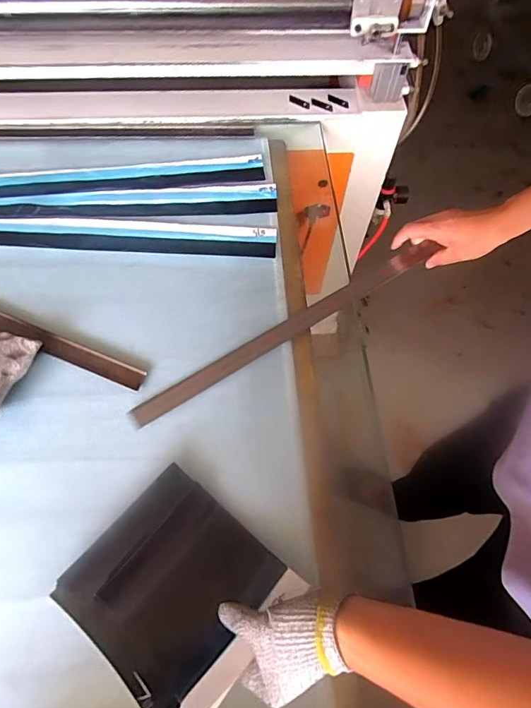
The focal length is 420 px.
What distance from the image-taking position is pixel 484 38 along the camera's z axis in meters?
2.13

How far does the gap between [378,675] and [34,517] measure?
0.37 m

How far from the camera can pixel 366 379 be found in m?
1.41

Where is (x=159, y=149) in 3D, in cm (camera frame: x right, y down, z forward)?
(-17.6, -33.8, 70.2)

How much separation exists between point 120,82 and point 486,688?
0.91m

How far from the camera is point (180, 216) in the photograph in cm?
64.0

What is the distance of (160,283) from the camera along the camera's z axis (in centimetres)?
59.8

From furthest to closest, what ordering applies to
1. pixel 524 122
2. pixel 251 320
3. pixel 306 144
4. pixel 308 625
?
pixel 524 122 → pixel 306 144 → pixel 251 320 → pixel 308 625

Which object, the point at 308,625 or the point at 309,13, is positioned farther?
the point at 309,13

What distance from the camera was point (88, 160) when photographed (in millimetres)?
682

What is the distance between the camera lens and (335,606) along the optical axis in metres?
0.34

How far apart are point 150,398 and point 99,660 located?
26.3 cm

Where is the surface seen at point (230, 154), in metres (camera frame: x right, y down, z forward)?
(-0.059, -0.334, 0.708)

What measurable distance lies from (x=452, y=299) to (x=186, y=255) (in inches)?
45.80

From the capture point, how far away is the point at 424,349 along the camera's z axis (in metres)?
1.48

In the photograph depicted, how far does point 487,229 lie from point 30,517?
0.64 meters

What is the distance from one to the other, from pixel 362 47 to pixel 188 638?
81.8cm

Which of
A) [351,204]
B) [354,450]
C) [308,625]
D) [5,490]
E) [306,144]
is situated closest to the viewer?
[308,625]

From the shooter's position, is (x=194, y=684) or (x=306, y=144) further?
(x=306, y=144)

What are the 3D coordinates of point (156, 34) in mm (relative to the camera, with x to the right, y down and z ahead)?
(-162, -472, 628)

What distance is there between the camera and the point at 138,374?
1.727 feet

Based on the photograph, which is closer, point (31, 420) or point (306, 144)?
point (31, 420)

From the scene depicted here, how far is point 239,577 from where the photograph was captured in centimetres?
41.8
